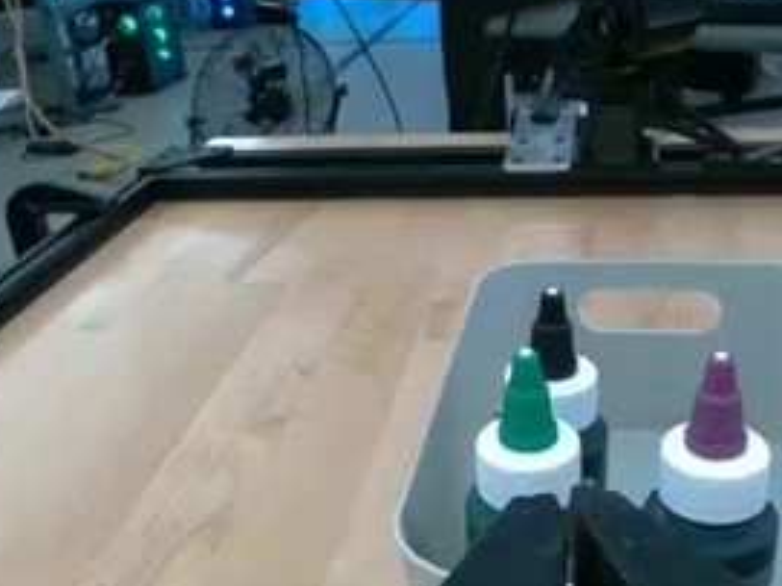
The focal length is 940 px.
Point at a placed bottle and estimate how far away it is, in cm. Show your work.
Location: (711, 500)
Opposite edges: (659, 473), (769, 473)
Apparent span = 769 − 659 = 110 px
Real span ≈ 2.7 cm
Distance from the camera = focal length × real span / apparent span = 940 × 2.7 / 110 = 23.1 cm
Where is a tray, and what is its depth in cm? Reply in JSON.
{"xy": [774, 327], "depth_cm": 37.6}
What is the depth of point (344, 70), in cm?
344.3
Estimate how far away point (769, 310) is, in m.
0.374
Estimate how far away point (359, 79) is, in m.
3.442
